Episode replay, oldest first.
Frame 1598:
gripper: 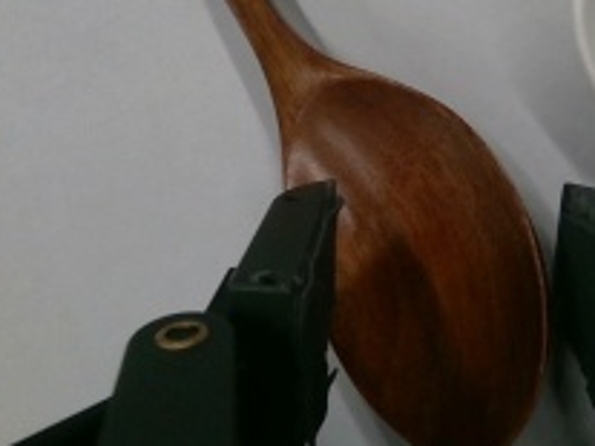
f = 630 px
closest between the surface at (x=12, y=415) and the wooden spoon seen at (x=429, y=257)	the wooden spoon seen at (x=429, y=257)
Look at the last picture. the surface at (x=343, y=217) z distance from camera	9 centimeters
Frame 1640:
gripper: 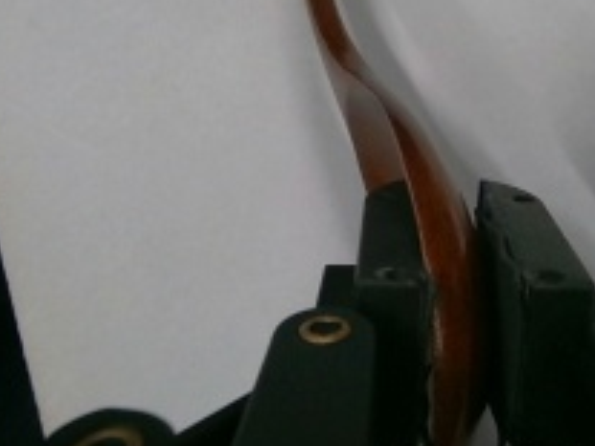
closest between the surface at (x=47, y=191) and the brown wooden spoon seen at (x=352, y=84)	the brown wooden spoon seen at (x=352, y=84)
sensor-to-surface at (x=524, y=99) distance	13 centimeters
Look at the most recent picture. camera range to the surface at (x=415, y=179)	9 centimeters
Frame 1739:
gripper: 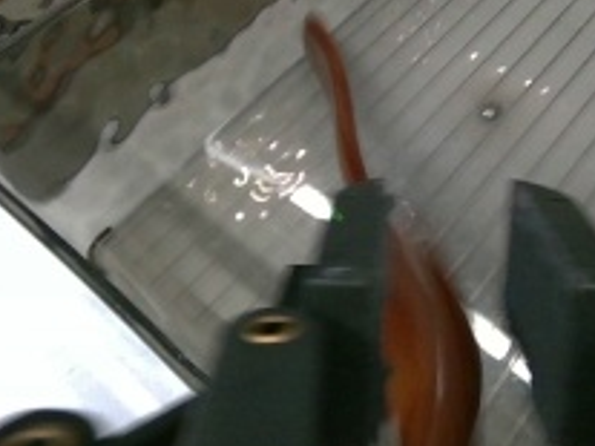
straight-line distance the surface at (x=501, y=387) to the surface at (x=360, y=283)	11 centimeters
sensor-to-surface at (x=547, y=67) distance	22 centimeters
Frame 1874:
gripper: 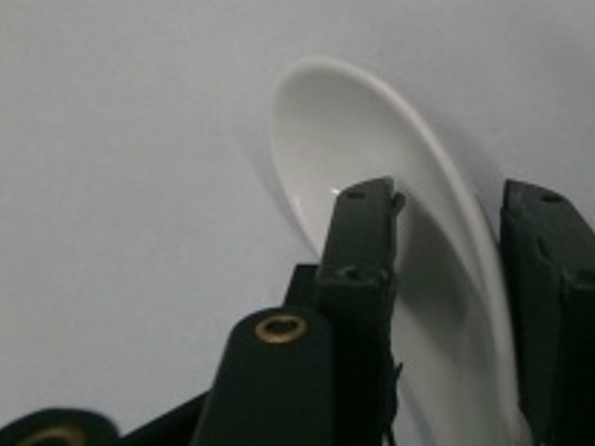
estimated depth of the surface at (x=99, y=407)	12 centimeters
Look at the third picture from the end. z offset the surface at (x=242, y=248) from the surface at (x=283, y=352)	7 centimeters
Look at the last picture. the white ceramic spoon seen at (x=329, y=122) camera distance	11 centimeters
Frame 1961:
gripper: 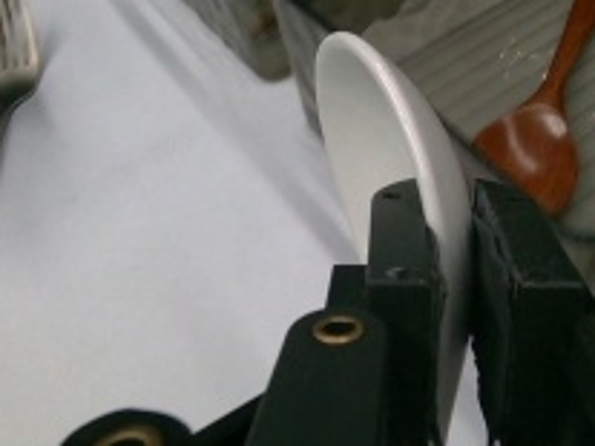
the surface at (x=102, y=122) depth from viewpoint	31 centimeters
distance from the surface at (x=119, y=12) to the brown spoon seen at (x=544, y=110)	24 centimeters
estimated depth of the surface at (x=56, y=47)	35 centimeters
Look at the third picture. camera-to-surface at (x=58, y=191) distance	23 centimeters
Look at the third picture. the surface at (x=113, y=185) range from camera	23 centimeters
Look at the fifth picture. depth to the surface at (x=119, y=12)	36 centimeters
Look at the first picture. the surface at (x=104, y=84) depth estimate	14 centimeters
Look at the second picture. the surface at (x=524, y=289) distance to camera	7 centimeters
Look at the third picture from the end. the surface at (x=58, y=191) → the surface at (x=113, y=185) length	2 centimeters
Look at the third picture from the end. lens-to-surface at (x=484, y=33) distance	23 centimeters
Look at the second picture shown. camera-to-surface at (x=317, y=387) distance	6 centimeters
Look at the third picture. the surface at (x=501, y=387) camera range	17 centimeters
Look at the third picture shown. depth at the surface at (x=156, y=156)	23 centimeters
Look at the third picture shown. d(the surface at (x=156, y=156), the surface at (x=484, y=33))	13 centimeters
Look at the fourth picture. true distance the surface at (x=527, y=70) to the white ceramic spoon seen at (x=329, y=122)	4 centimeters
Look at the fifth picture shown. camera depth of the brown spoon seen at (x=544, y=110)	23 centimeters
